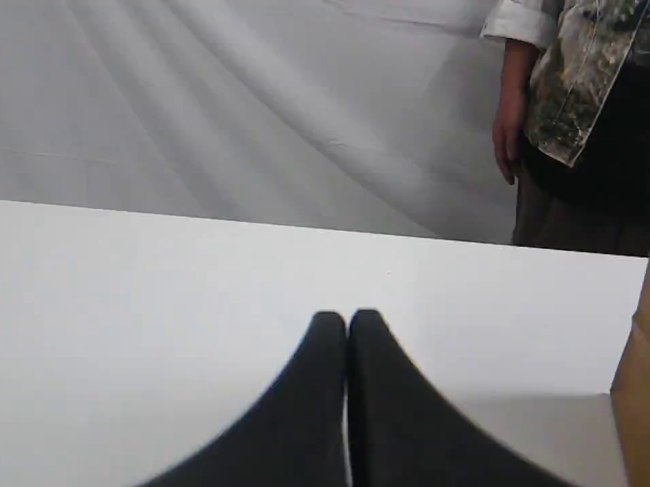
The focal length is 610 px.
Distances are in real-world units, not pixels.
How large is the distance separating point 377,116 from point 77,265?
2.005ft

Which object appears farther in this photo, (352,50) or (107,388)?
(352,50)

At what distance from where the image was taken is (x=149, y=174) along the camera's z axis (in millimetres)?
1099

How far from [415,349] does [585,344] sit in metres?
0.151

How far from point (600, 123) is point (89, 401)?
2.359 ft

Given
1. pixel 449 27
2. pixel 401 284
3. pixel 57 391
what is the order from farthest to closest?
pixel 449 27, pixel 401 284, pixel 57 391

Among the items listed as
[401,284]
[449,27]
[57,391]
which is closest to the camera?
[57,391]

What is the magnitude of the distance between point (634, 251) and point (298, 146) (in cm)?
57.0

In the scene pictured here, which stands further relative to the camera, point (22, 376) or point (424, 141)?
point (424, 141)

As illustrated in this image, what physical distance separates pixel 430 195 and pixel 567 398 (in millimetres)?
676

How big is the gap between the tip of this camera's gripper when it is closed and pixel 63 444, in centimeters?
34.1

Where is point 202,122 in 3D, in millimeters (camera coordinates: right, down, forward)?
(-216, -212, 1068)

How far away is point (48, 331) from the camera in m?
0.510

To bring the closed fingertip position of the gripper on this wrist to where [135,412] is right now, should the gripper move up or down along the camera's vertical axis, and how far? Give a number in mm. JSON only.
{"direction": "down", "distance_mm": 92}

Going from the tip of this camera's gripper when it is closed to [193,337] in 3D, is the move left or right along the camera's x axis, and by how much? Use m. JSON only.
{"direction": "left", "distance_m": 0.113}

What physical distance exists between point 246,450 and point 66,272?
0.584 meters

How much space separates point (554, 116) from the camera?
85.8 cm

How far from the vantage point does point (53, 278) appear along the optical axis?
0.590 metres

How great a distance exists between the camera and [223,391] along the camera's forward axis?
453mm

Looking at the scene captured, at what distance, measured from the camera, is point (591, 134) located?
0.836 metres

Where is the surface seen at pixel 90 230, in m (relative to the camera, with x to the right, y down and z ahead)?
(-0.260, -0.015, 0.689)

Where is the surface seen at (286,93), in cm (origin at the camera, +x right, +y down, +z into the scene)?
(-6.7, -26.1, 105.1)

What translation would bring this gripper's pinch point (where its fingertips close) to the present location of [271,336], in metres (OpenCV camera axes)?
(-0.049, 0.055, 0.394)

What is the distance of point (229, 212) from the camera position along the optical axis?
1138 millimetres

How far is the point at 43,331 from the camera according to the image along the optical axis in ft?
1.673

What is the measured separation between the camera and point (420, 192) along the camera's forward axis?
3.632ft
